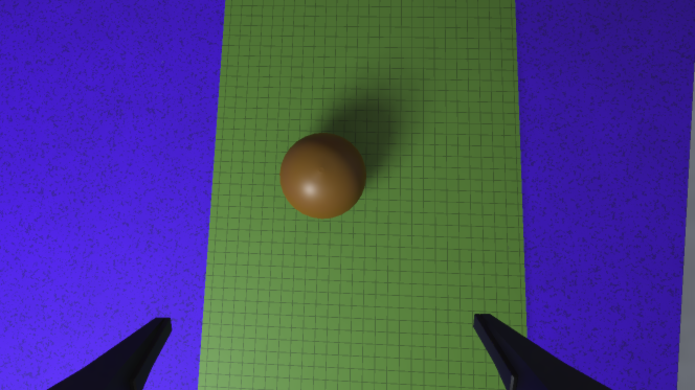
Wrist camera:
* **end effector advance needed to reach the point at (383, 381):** 15.4 centimeters.
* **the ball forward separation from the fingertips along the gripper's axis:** 15.7 centimeters.
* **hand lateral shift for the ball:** Right 0.2 centimeters.
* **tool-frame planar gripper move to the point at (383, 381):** Right 5.1 centimeters; down 16.7 centimeters.
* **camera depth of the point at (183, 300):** 33.8 centimeters.
